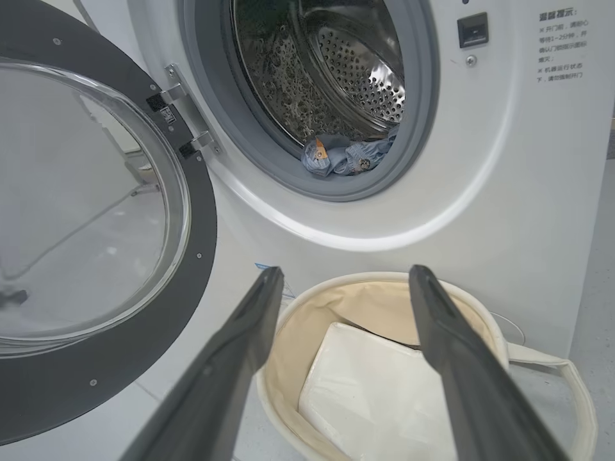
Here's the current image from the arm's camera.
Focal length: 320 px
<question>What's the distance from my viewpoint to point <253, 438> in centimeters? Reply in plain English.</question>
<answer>I'd estimate 59.5 cm.</answer>
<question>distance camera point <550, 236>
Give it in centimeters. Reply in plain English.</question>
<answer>31.0 cm or so.</answer>
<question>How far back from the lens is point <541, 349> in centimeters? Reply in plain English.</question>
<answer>Around 42.2 cm.</answer>
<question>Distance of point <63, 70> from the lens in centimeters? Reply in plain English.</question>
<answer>43.4 cm.</answer>
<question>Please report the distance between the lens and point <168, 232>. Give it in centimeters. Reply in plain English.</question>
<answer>Point <168, 232> sits about 54.3 cm away.</answer>
